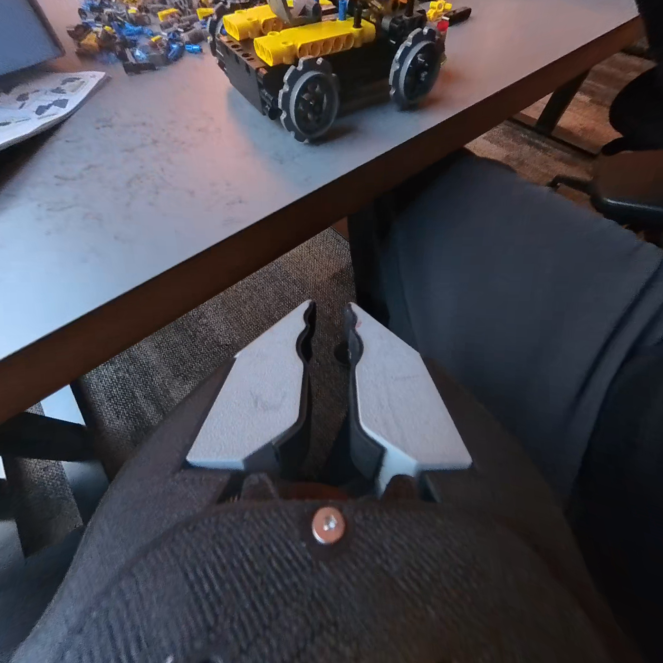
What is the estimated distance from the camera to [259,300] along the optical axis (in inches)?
37.08

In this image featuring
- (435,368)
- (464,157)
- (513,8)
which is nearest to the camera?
(435,368)

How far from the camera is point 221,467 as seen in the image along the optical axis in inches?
2.49

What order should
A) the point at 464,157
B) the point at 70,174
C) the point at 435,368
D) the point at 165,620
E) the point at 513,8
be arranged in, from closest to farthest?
the point at 165,620
the point at 435,368
the point at 70,174
the point at 464,157
the point at 513,8

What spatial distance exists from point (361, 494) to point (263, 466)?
0.260 feet

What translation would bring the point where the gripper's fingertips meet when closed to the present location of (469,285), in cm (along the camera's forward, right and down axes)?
(4.8, 9.9, -1.8)

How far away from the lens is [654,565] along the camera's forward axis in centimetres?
10.1

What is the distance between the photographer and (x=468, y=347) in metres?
0.19

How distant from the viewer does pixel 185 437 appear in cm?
6.9

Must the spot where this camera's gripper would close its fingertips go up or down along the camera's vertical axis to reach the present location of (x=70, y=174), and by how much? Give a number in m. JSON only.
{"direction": "up", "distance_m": 0.078}

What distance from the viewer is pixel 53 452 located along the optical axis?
62.9 cm

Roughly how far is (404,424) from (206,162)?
189 millimetres

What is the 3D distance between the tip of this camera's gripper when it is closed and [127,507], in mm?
116

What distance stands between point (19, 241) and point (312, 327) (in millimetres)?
155

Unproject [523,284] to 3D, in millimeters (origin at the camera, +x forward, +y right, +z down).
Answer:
(188, 130, -32)

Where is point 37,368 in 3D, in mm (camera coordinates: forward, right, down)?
(120, -127, 16)

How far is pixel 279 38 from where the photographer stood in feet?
0.53

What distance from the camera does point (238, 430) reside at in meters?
0.07

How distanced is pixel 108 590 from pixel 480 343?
0.20 m

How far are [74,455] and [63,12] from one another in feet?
2.70

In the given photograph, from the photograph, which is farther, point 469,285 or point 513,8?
point 513,8

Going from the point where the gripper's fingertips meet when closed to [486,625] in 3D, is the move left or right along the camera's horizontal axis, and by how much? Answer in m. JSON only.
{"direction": "right", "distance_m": 0.022}

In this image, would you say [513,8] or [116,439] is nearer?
[513,8]

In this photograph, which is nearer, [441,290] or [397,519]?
[397,519]

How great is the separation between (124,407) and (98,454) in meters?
0.12

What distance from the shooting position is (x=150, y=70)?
0.23 metres

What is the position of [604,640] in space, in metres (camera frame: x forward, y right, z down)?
(0.041, 0.040, 0.045)
